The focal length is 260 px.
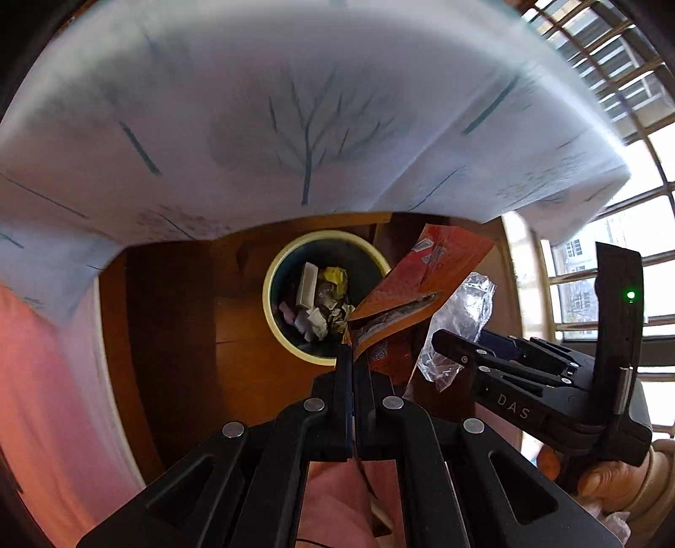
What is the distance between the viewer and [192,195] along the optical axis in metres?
0.108

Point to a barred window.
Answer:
(659, 225)

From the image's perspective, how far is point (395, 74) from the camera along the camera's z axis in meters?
0.066

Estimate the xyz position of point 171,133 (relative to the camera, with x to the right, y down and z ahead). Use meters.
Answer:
(-0.066, -0.058, 0.066)

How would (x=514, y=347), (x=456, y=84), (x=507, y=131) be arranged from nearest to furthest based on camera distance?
1. (x=456, y=84)
2. (x=507, y=131)
3. (x=514, y=347)

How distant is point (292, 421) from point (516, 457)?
6.5 centimetres

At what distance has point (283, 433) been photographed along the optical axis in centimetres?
6.2

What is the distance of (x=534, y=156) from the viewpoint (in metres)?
0.117

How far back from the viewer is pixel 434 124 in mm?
93

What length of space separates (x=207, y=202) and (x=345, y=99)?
9.0 cm

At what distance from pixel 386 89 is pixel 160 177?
0.102m

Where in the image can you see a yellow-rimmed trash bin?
(270, 291)

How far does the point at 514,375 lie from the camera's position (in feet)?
0.346

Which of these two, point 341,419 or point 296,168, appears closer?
point 341,419

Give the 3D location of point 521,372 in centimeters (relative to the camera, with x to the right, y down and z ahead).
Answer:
(8.9, 4.3, 10.5)

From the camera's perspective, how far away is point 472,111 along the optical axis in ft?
0.281

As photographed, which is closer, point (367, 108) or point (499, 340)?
point (367, 108)

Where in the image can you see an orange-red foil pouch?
(415,286)

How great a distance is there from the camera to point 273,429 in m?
0.063
